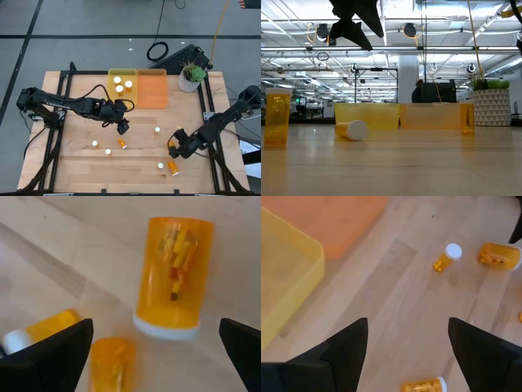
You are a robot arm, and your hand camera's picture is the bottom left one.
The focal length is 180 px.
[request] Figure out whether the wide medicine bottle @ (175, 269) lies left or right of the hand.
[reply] Right
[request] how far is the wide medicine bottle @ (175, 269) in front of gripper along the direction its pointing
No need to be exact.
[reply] Roughly 2 cm
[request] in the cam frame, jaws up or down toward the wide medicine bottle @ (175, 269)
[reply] Up
